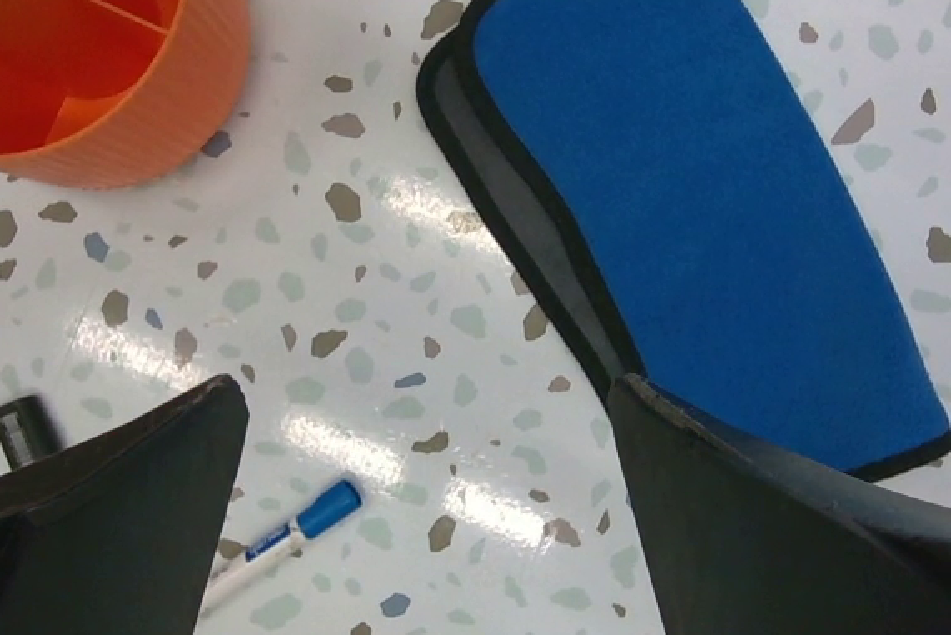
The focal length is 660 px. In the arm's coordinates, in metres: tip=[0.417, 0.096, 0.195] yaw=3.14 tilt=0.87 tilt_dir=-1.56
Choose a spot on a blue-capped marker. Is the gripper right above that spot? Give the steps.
Blue-capped marker: at (342, 499)
Spot straight below the gripper: (437, 340)
Gap right in the image ≈ -0.048 m
Gap up in the image ≈ -0.079 m
Image right, in the arm's axes = (cos(yaw), sin(yaw)) = (cos(3.14), sin(3.14)) = (-1.000, 0.002)
Image up, in the arm's axes = (-sin(yaw), cos(yaw)) = (-0.002, -1.000)
Move = gap right × image right + gap up × image up = -0.048 × (-1.000, 0.002) + (-0.079) × (-0.002, -1.000) = (0.048, 0.079) m
New position = tip + move = (0.417, 0.096) + (0.048, 0.079) = (0.465, 0.175) m
Distance to move = √(0.048² + 0.079²) = 0.092 m
Lined up (within 0.02 m)? 0.092 ≥ 0.02, so no
